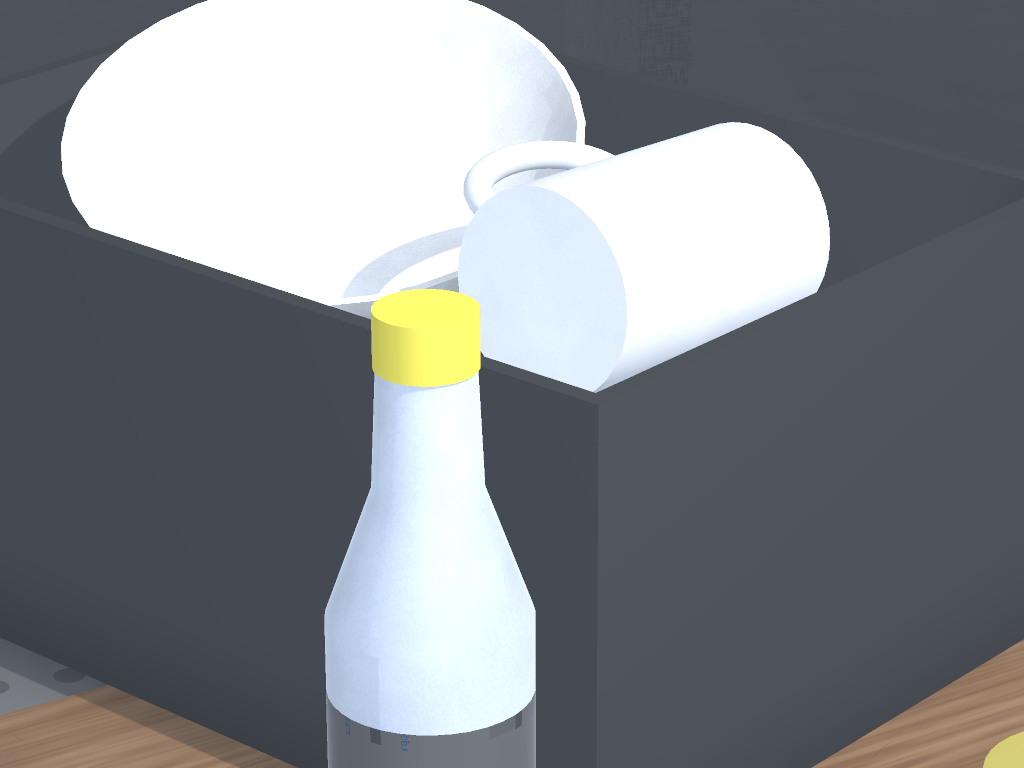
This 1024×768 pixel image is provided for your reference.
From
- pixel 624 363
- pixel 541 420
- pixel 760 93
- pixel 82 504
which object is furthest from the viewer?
pixel 760 93

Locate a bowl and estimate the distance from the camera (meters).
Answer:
(312, 138), 1.376 meters

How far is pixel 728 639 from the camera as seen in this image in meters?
1.18

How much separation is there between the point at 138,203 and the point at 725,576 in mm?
292

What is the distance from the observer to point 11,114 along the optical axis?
139.0cm

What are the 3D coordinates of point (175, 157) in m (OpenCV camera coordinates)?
(-0.125, -0.084, 1.355)

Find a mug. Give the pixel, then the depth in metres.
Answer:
[637,249], 1.181 metres

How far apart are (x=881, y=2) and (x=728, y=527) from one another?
3105mm

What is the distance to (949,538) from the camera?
126.5 cm

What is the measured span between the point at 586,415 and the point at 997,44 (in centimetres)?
302.8

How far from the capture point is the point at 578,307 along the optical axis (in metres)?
1.19

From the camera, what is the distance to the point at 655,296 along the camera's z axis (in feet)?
3.89

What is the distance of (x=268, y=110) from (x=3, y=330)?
0.16 meters

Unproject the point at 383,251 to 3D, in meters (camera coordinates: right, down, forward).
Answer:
(-0.047, -0.048, 1.328)

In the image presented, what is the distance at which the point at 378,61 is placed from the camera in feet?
4.53

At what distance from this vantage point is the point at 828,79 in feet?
12.92

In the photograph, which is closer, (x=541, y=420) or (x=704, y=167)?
(x=541, y=420)

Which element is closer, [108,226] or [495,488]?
[495,488]

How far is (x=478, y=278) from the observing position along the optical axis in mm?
1215
